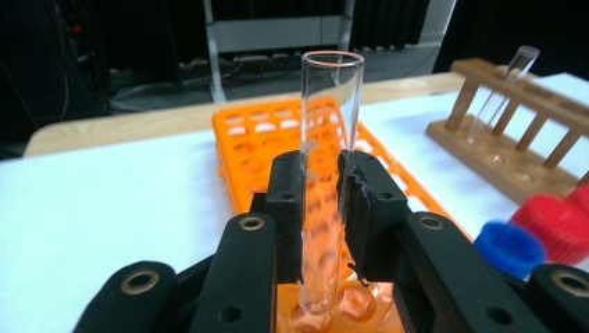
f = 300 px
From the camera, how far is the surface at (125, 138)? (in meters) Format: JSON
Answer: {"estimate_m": 0.346}
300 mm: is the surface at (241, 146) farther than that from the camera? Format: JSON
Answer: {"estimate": false}
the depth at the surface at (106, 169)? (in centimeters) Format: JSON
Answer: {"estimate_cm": 27.5}
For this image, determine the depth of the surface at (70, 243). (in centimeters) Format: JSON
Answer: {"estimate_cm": 21.3}
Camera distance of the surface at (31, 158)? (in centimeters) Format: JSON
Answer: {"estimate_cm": 28.1}
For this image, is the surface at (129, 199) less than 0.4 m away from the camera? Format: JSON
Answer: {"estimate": true}
